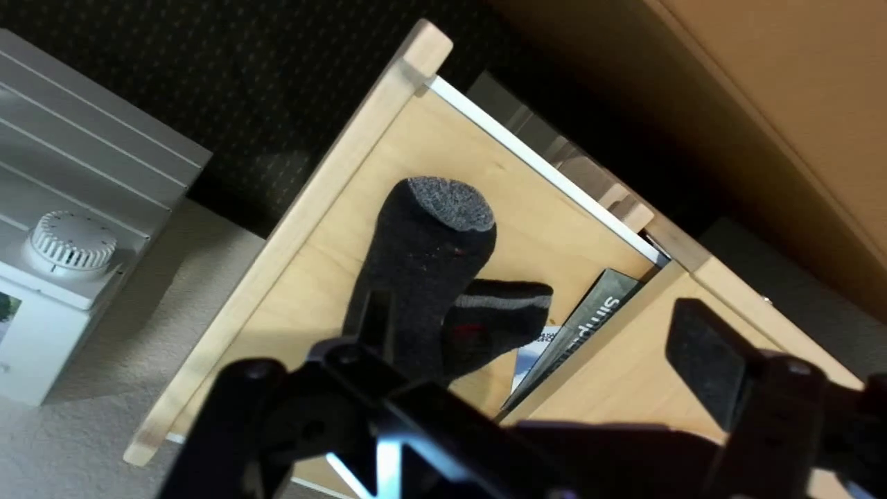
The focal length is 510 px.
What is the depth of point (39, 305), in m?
0.438
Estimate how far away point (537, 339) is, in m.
0.408
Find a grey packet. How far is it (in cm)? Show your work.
Location: (583, 326)
Edge pixels: (514, 387), (626, 275)
Apparent size = √((626 - 514)² + (387 - 275)²) = 158 px
Real size ≈ 13.2 cm
Depth = focal length · real size / apparent size = 510 · 13.2 / 158 = 42.6 cm
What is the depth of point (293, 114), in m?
1.034
